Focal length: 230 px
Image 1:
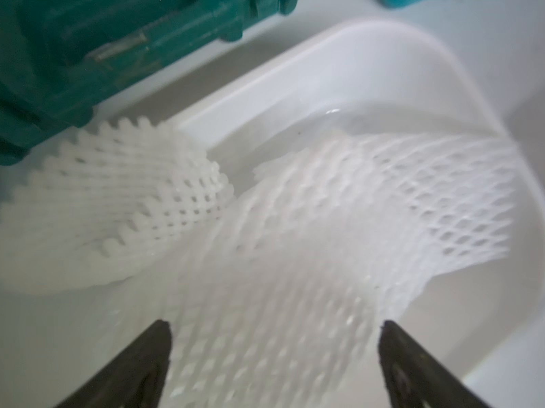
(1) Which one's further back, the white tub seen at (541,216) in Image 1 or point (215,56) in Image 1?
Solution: Point (215,56) in Image 1.
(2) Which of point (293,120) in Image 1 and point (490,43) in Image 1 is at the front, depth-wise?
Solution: Point (293,120) in Image 1.
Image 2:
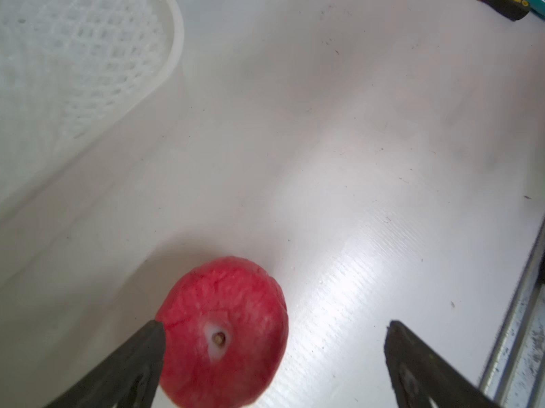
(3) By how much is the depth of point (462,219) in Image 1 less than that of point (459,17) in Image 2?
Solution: 0.156 meters.
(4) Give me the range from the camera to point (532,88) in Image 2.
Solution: 0.262 meters.
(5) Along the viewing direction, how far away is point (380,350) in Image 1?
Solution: 0.095 meters.
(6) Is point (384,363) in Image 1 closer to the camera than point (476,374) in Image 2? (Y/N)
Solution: Y.
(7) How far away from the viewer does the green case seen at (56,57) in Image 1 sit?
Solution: 0.129 meters.
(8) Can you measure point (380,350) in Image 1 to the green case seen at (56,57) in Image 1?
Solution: 0.217 meters.
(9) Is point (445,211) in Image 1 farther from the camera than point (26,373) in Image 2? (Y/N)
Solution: N.
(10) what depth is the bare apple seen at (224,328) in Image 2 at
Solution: 0.117 meters.
